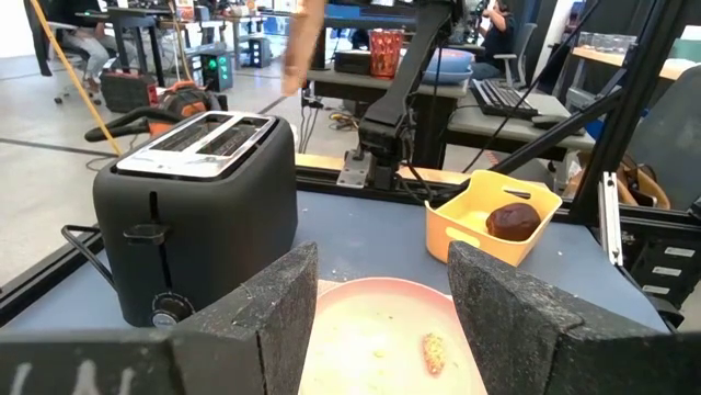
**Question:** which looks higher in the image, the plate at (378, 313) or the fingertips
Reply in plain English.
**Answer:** In the image, the fingertips appear higher than the plate at (378, 313).

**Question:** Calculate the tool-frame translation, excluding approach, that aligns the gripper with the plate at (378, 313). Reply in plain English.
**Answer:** Go 1.7 cm to the right and 19.8 cm down.

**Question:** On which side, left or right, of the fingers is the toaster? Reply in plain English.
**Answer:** My answer: left.

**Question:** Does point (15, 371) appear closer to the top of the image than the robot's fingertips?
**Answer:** No.

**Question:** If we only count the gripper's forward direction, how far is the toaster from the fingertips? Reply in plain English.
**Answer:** 16.8 cm from the fingertips.

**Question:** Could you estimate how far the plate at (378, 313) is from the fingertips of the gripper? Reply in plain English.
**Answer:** approx 30.7 cm

